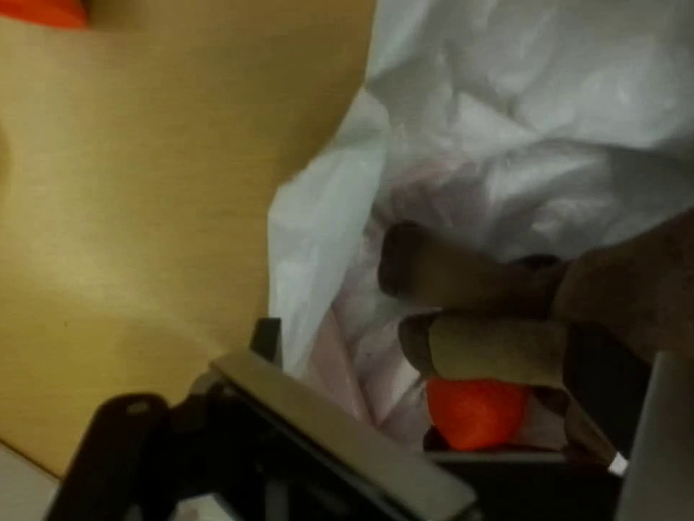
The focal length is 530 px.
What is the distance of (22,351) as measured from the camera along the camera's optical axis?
33.4 cm

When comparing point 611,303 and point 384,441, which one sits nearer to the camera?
point 384,441

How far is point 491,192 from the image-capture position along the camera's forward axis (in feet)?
0.79

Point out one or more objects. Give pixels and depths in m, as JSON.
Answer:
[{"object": "small red toy", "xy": [478, 412], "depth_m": 0.233}, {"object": "brown toy", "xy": [656, 282], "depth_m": 0.177}]

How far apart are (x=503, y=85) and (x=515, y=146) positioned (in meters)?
0.03

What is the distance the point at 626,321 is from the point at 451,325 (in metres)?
0.06

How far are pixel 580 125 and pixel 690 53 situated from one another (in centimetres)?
4.1

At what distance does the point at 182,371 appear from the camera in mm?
314

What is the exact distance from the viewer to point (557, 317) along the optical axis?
192 mm

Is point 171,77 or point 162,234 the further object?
point 162,234

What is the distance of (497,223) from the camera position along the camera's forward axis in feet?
0.81

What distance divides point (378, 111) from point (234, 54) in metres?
0.09

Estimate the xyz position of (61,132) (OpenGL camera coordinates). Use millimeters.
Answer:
(-154, 69, -280)

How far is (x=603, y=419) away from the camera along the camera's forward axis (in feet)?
0.47

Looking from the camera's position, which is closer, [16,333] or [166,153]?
[166,153]

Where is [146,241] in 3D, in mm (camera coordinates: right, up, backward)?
(-112, 11, -291)

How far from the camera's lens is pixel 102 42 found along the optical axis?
0.26 metres

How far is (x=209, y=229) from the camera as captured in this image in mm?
281
